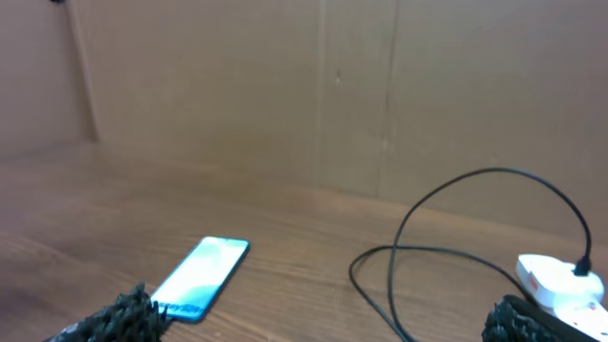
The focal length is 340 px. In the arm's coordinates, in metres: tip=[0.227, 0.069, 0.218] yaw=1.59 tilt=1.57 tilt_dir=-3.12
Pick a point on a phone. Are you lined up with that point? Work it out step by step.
Phone: pixel (194, 283)
Spot straight below the gripper: below the image
Offset right in the image ≈ -0.167 m
Offset up in the image ≈ 0.261 m
Image right, in the arm's axes = (cos(yaw), sin(yaw)) = (cos(1.59), sin(1.59)) = (-0.019, 1.000)
Image up, in the arm's axes = (-sin(yaw), cos(yaw)) = (-1.000, -0.019)
Move = offset right · image right + offset up · image up = -0.167 · (-0.019, 1.000) + 0.261 · (-1.000, -0.019) = (-0.258, -0.172) m
New position = tip + move = (0.227, 0.069) + (-0.258, -0.172) = (-0.031, -0.103) m
Distance to move = √((-0.258)² + (-0.172)²) = 0.310 m
Lined up (within 0.02 m)? 0.310 ≥ 0.02, so no
